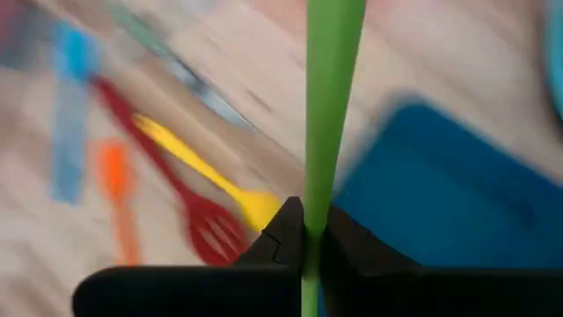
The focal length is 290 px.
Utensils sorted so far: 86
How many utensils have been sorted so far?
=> 86 utensils
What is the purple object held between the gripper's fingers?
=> The object between the fingers is bright green, not purple; it is long and thin.
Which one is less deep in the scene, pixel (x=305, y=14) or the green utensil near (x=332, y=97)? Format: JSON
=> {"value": "green utensil near (x=332, y=97)"}
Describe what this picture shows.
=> A black gripper holds a long green object above a light wood-look surface with several blurry colorful utensils and a dark blue item.
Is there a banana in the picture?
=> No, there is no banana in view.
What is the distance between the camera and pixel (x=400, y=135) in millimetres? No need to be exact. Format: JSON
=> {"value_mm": 272}
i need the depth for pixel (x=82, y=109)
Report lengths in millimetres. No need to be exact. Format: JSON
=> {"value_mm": 332}
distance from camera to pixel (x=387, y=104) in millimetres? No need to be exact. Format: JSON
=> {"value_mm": 275}
